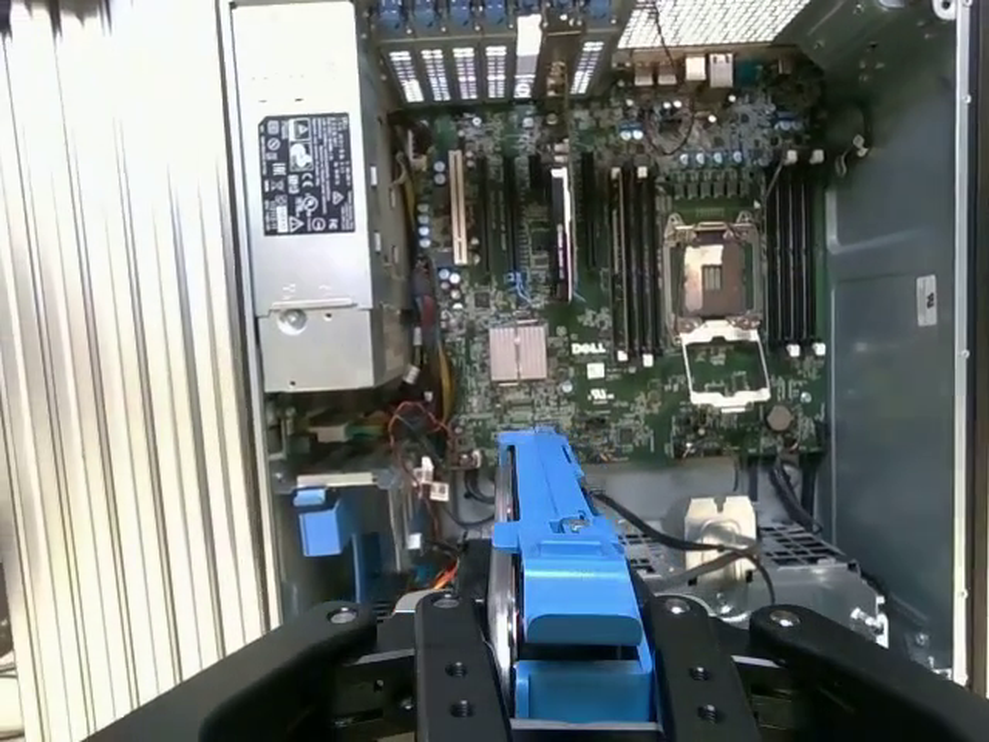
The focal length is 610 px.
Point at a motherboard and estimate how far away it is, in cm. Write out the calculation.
Position in the image: (620, 246)
Endpoints: (613, 95), (627, 460)
Apparent size = √((627 - 613)² + (460 - 95)²) = 365 px
Actual size ≈ 28.6 cm
Distance from the camera = focal length × actual size / apparent size = 610 × 28.6 / 365 = 47.8 cm
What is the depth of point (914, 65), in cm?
36.2
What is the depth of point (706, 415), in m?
0.486
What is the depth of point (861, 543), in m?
0.448
